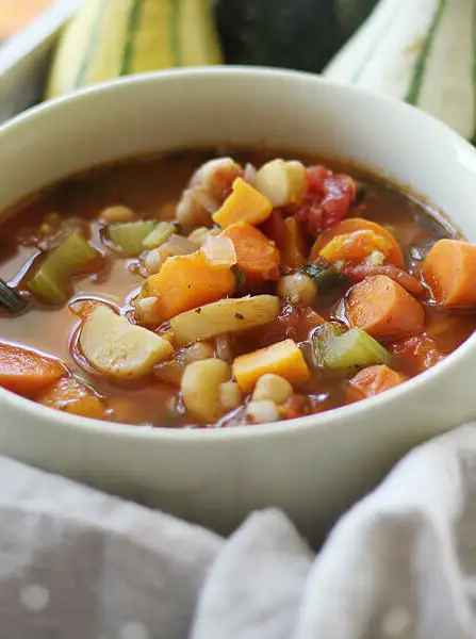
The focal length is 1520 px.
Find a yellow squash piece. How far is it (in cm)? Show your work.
Pixel: (120, 345)
Opposite edges: (82, 330), (167, 359)
Span in pixels = sqrt((167 - 82)^2 + (359 - 330)^2) = 90 px
Real span: about 2.3 cm
Depth = focal length * real span / span in pixels = 1520 * 2.3 / 90 = 38.8 cm
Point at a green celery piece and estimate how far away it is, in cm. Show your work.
Pixel: (61, 268)
Opposite edges: (38, 296), (85, 241)
Span in pixels = sqrt((85 - 38)^2 + (296 - 241)^2) = 72 px
Real span: about 2.0 cm
Depth = focal length * real span / span in pixels = 1520 * 2.0 / 72 = 42.2 cm
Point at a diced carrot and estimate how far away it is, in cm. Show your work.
Pixel: (354, 228)
Opposite edges: (321, 233), (397, 244)
Span in pixels = sqrt((397 - 321)^2 + (244 - 233)^2) = 77 px
Real span: about 2.2 cm
Depth = focal length * real span / span in pixels = 1520 * 2.2 / 77 = 43.4 cm
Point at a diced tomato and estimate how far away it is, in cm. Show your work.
Pixel: (325, 199)
Opposite edges: (309, 233), (338, 174)
Span in pixels = sqrt((338 - 309)^2 + (233 - 174)^2) = 66 px
Real span: about 1.9 cm
Depth = focal length * real span / span in pixels = 1520 * 1.9 / 66 = 43.8 cm
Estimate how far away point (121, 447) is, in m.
0.347
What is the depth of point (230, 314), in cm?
39.6
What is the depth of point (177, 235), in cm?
43.1
